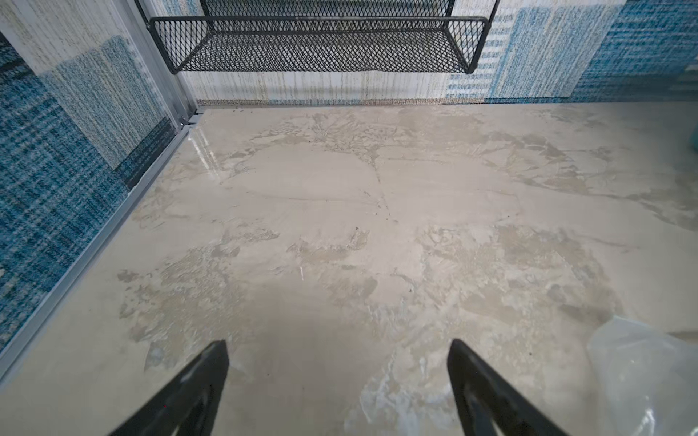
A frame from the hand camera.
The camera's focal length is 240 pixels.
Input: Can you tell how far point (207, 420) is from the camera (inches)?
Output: 3.1 in
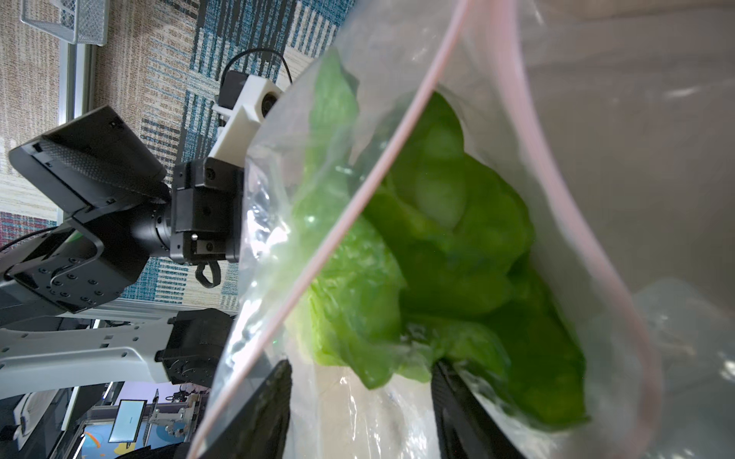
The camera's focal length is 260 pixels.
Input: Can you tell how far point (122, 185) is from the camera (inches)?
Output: 7.9 in
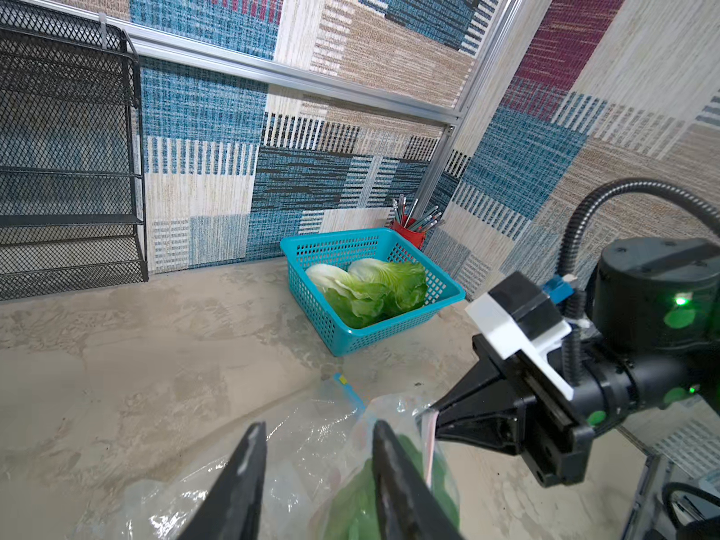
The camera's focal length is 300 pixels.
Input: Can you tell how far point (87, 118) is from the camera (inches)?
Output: 14.7 in
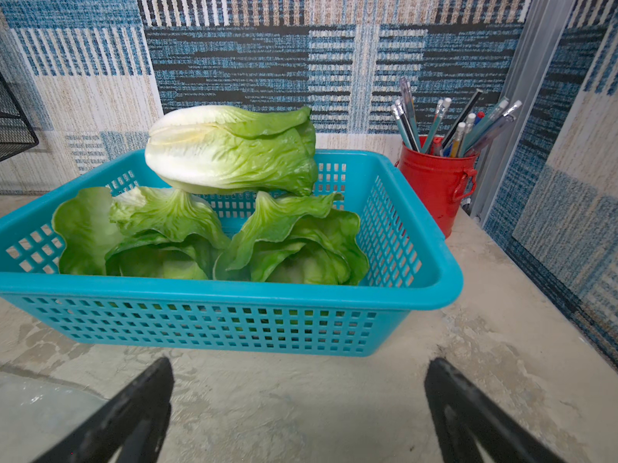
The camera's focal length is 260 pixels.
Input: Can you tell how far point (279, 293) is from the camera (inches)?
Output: 5.9 in
